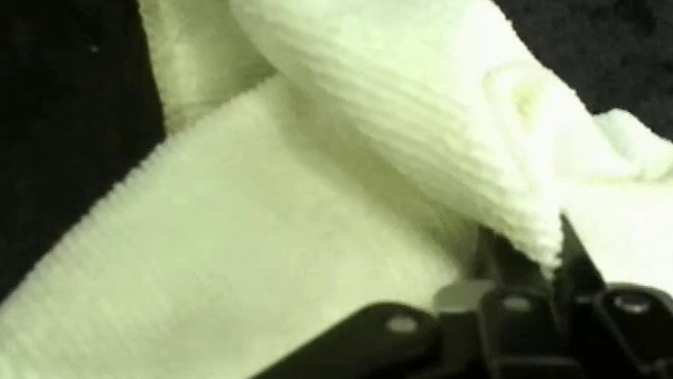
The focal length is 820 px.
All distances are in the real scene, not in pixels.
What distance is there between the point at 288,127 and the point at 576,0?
0.100 meters

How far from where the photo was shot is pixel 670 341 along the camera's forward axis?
0.116 m

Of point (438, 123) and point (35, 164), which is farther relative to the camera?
point (35, 164)

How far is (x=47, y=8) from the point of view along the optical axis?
17.6cm

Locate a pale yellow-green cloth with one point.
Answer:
[218,228]

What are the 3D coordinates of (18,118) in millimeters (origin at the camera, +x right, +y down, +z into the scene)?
(-67, -15, 177)

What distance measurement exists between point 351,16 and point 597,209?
63 millimetres

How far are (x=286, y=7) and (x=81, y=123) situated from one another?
0.192 feet

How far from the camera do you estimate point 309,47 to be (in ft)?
0.492

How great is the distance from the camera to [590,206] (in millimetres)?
162

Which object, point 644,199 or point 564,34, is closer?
point 644,199

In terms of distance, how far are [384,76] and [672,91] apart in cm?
12.5

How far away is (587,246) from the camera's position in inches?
6.32

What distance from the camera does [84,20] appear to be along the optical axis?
17.9 centimetres

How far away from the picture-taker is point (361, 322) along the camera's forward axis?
121 millimetres

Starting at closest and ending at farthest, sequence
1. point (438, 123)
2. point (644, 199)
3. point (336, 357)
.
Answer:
1. point (336, 357)
2. point (438, 123)
3. point (644, 199)

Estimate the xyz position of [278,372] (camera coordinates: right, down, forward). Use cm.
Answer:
(-0.8, 2.4, 11.1)

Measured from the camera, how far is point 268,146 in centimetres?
16.5
